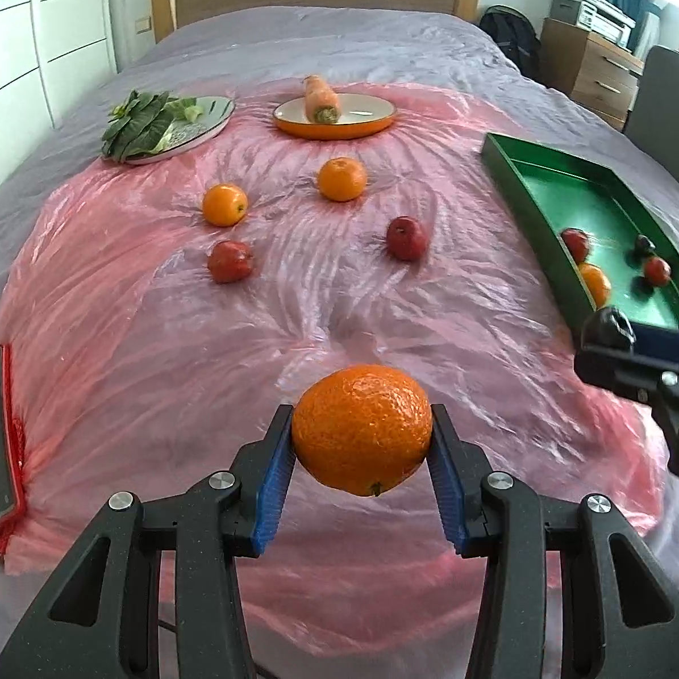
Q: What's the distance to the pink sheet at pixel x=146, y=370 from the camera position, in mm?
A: approximately 188 mm
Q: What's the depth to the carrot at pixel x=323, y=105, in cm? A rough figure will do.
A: approximately 38 cm
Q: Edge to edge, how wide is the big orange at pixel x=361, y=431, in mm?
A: approximately 41 mm
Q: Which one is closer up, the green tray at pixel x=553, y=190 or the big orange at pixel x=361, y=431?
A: the big orange
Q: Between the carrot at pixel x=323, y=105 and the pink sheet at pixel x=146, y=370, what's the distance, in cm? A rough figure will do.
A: approximately 37 cm
